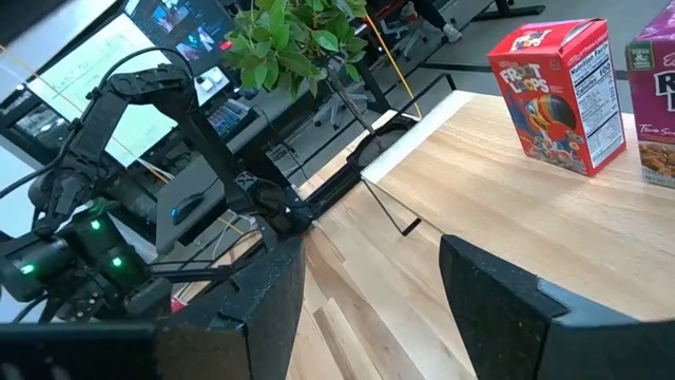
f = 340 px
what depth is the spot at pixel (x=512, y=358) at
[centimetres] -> It's 6.9 centimetres away.
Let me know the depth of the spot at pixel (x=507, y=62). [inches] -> Roughly 11.0 inches.
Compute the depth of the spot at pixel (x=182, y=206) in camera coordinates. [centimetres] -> Maybe 108.2 centimetres.
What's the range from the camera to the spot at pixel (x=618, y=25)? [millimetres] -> It's 2035 millimetres away.
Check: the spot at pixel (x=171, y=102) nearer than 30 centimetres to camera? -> no
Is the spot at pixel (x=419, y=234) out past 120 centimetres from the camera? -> no
